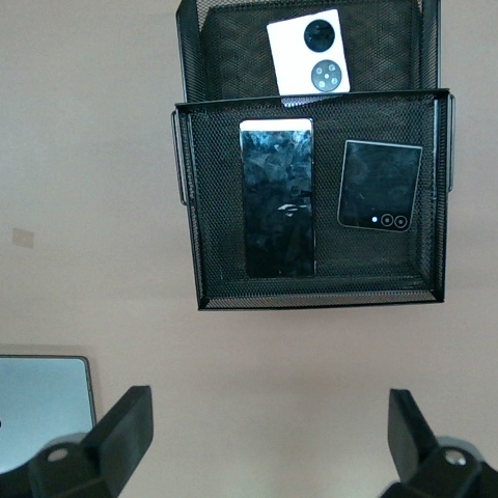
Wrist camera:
[request] How far does the arm still need to advance before the fingertips are even with the phone at (275, 145)? In cm, please. Just the number.
[reply] 23.6
[request] Camera frame question: should the TCP go up or down to point at the phone at (275, 145)?
[reply] up
